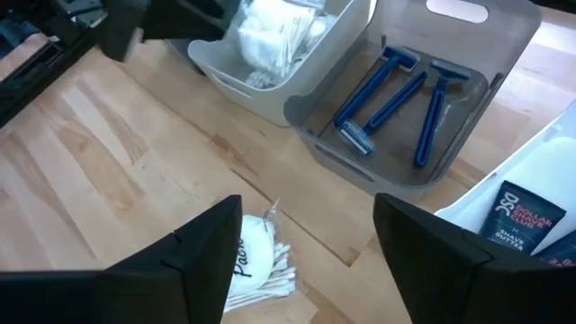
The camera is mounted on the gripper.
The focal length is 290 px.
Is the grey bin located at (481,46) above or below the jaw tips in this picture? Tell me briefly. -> The grey bin located at (481,46) appears above the jaw tips in the picture.
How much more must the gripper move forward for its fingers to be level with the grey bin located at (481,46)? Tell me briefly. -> About 0.214 metres along the axis.
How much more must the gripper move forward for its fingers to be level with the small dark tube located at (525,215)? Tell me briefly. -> About 0.107 metres along the axis.
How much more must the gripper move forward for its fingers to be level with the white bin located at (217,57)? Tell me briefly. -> About 0.297 metres along the axis.
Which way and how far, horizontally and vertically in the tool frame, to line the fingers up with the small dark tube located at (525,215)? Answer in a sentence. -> It's 0.180 metres right and 0.067 metres down in the gripper's frame.
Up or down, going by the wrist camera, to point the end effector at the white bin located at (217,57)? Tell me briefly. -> Up, in the camera frame.
